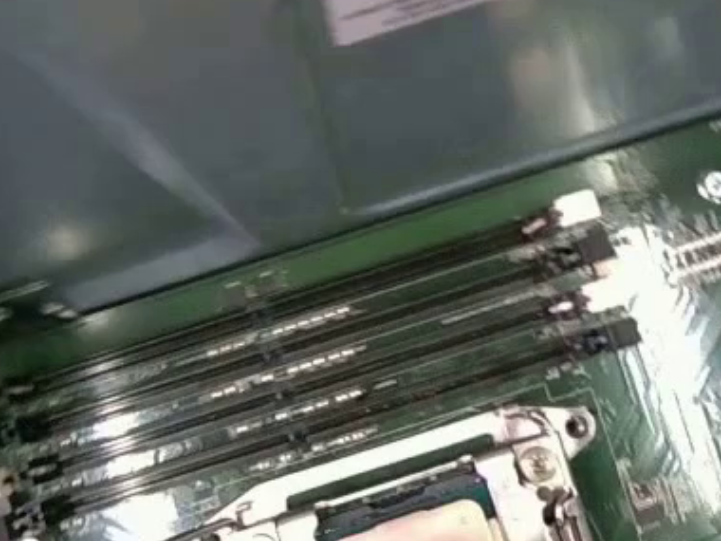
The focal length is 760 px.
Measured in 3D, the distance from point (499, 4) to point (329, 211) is 8.6 cm.
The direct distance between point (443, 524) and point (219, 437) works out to 5.8 cm.
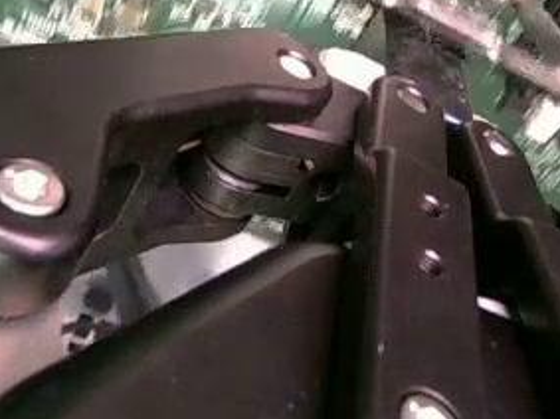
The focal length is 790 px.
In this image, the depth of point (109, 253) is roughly 10.0 cm.
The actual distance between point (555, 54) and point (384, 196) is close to 12.4 cm.
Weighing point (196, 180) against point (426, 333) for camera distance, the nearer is point (426, 333).
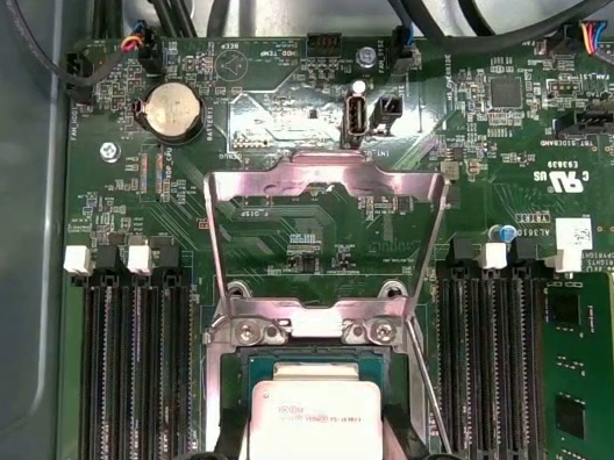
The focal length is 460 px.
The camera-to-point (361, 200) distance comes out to 16.8 cm.
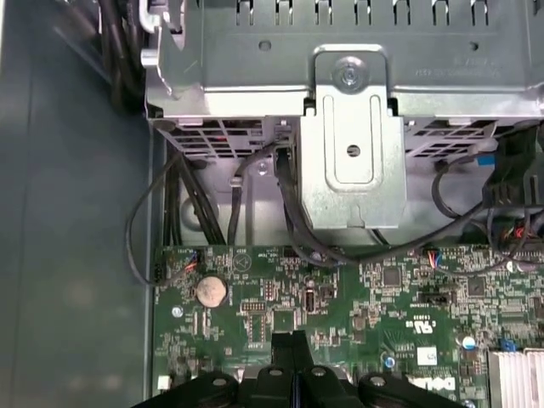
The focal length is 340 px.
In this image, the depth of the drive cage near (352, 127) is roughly 15.7 cm.
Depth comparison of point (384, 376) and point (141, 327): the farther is point (141, 327).
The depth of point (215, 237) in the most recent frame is 24.4 cm.
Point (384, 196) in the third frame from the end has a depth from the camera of 9.1 cm.
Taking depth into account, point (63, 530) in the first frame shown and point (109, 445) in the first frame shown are 2.4 cm apart.
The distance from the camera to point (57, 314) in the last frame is 13.2 cm.
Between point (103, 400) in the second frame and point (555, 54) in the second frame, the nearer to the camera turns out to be point (103, 400) in the second frame.
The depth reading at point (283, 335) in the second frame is 7.7 cm.
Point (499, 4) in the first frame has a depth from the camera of 9.1 cm.
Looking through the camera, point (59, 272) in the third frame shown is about 16.0 cm away.
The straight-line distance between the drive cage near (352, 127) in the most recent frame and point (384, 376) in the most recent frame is 10.3 cm.
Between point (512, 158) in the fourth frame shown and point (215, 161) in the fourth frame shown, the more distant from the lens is point (215, 161) in the fourth frame shown.
